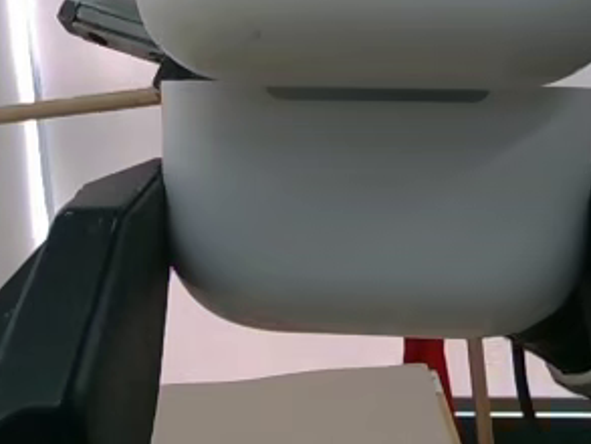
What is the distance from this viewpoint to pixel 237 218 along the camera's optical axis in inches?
3.50

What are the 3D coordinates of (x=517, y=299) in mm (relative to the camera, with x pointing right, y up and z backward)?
(24, -8, -88)

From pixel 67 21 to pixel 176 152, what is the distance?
9.9 centimetres

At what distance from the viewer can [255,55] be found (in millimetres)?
76

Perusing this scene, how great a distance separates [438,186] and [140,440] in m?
0.041

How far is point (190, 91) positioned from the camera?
0.086m

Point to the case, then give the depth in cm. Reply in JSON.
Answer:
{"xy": [374, 164], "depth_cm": 8.7}

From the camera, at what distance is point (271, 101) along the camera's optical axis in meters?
0.085

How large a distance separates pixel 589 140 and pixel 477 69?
0.062 feet

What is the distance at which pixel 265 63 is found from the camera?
0.077 m

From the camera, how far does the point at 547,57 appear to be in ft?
0.250

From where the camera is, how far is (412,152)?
3.38 inches

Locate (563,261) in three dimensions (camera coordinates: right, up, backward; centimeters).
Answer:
(3.0, -0.4, -8.8)

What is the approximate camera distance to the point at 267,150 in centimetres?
8.7

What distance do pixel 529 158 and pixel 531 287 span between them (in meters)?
0.014
